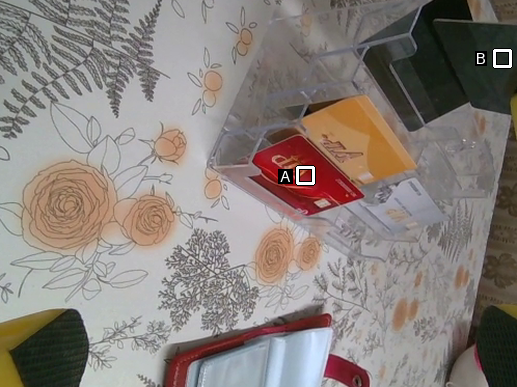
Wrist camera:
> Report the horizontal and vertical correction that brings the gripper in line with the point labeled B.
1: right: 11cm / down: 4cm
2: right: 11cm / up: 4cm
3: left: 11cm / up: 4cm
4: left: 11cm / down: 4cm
2
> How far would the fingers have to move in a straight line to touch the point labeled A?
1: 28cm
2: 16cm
2
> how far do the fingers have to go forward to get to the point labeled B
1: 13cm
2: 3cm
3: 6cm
1
